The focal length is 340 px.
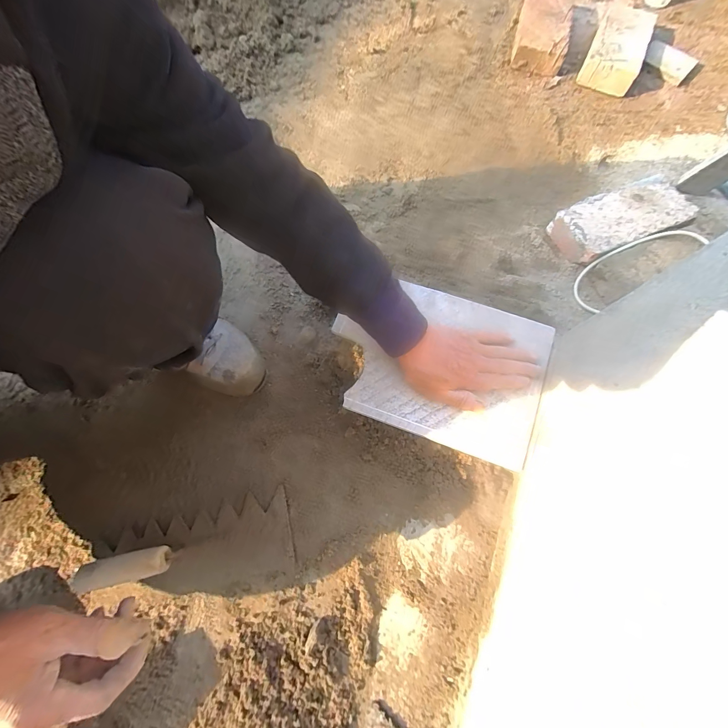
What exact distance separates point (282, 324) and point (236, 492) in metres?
0.27

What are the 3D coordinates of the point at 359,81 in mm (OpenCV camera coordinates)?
(-11, -675, 820)

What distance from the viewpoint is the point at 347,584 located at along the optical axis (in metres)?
0.46

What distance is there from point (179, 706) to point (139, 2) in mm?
668

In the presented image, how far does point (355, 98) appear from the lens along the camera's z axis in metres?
0.80

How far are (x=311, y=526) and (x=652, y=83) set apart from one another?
120.5 centimetres

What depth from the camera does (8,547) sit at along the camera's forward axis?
1.627 feet

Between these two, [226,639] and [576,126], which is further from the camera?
[576,126]

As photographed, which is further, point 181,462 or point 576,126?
point 576,126

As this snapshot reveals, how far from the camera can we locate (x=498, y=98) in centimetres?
81.9

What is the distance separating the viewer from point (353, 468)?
0.50 meters

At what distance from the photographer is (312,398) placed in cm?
53.8

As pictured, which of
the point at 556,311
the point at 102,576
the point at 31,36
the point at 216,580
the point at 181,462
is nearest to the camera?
the point at 31,36

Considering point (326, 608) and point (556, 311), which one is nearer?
point (326, 608)

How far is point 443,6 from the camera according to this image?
898mm

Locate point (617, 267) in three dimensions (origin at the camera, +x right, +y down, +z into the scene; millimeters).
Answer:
(432, -164, 584)

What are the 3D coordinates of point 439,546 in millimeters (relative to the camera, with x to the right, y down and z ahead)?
(100, 242, 456)

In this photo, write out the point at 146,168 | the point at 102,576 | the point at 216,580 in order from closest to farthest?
the point at 146,168, the point at 102,576, the point at 216,580

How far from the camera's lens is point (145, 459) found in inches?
20.79

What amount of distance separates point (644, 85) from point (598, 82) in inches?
4.51

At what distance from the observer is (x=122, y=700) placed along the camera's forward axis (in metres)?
0.43

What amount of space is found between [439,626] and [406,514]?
13.1 centimetres

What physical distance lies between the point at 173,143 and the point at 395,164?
643mm
